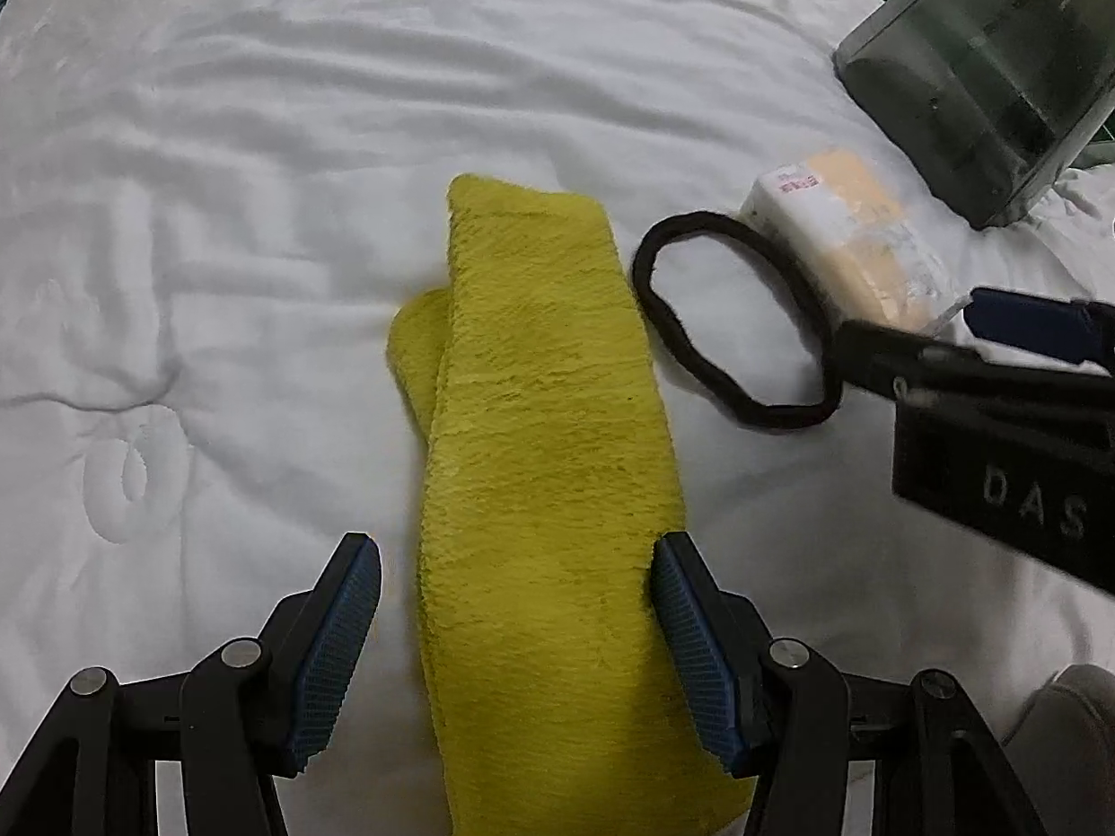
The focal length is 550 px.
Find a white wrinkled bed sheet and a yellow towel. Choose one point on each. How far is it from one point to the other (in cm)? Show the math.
White wrinkled bed sheet: pixel (160, 230), depth ≈ 18.8 cm
Yellow towel: pixel (579, 770), depth ≈ 9.6 cm
Difference across the image ≈ 21.9 cm
Depth difference = 18.8 − 9.6 = 9.2 cm
Straight-line distance = √(difference across the image² + depth difference²) = √(21.9² + 9.2²) = 23.8 cm
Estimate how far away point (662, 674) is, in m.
0.10
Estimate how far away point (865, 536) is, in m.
0.13
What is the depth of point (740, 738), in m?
0.06
